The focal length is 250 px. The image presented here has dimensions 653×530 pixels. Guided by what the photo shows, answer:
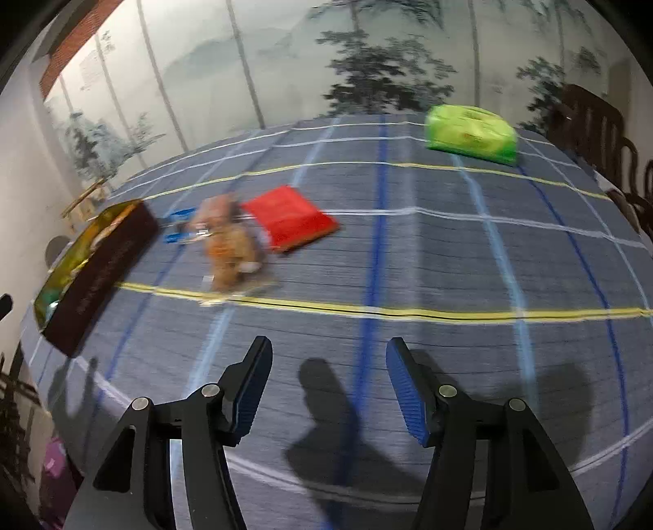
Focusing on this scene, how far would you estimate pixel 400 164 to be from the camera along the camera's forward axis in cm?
28.4

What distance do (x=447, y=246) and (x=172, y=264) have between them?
26.4cm

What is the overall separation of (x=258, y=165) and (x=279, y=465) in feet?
1.265

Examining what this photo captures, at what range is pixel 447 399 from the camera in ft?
0.224

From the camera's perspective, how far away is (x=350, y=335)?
0.148 meters

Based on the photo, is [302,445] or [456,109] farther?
[456,109]

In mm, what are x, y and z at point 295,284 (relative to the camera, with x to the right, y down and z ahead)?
(-23, 6, 182)

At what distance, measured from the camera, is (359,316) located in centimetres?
15.6

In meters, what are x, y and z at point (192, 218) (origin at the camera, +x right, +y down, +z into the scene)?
(-0.154, -0.066, 0.253)

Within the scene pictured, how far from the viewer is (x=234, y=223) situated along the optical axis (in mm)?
228

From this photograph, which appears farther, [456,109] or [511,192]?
[456,109]

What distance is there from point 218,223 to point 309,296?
0.128 meters

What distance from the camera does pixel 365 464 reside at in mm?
97

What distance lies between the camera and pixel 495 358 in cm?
11.8

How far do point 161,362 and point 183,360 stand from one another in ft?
0.075

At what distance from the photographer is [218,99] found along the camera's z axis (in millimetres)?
884

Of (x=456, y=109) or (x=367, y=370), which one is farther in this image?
(x=456, y=109)
